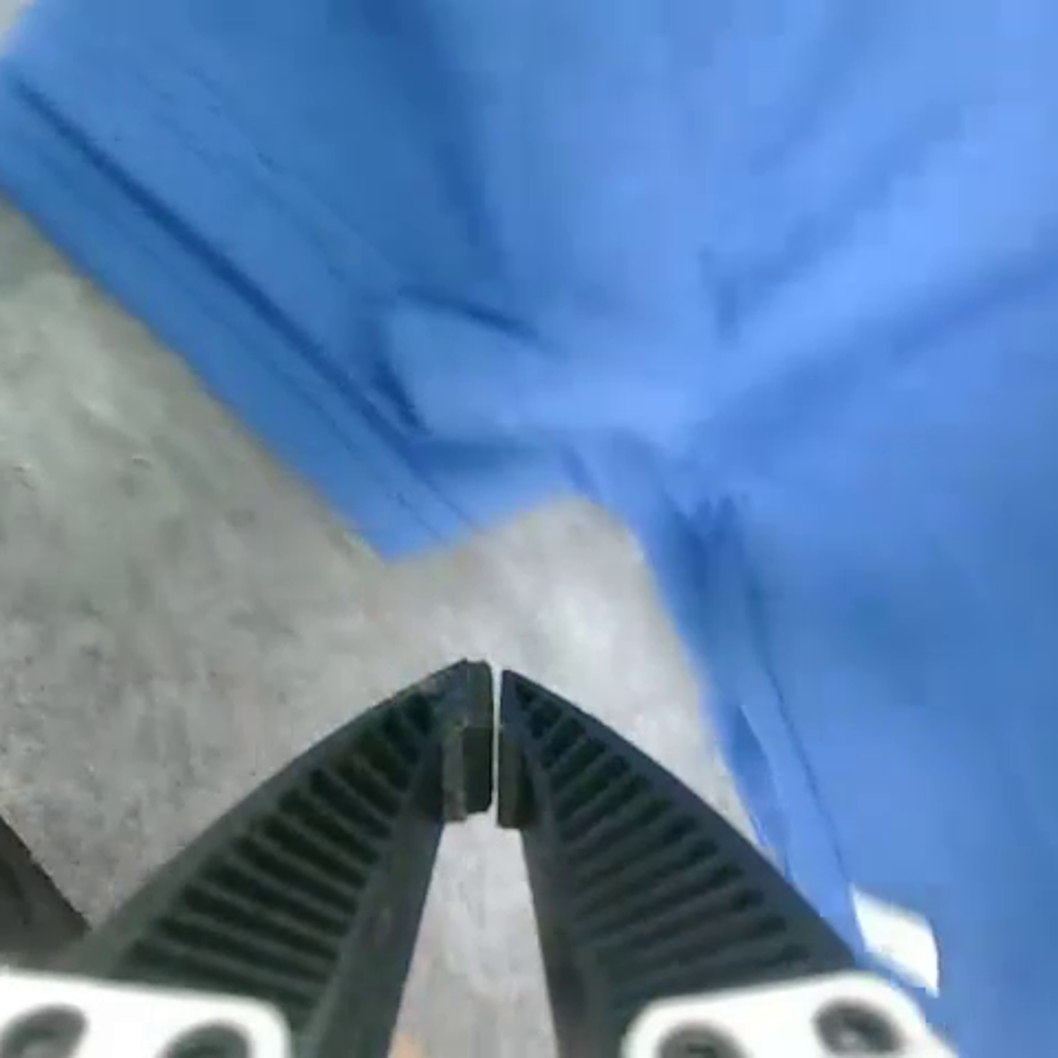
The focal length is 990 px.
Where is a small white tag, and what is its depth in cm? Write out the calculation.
Position in the image: (898, 935)
Endpoints: (882, 958), (913, 915)
Size in the image = √((913 - 882)² + (958 - 915)²) = 53 px
Actual size ≈ 1.3 cm
Depth = focal length × actual size / size in the image = 990 × 1.3 / 53 = 24.3 cm
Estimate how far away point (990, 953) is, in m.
0.242
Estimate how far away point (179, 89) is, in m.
0.167
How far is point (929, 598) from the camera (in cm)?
20.3
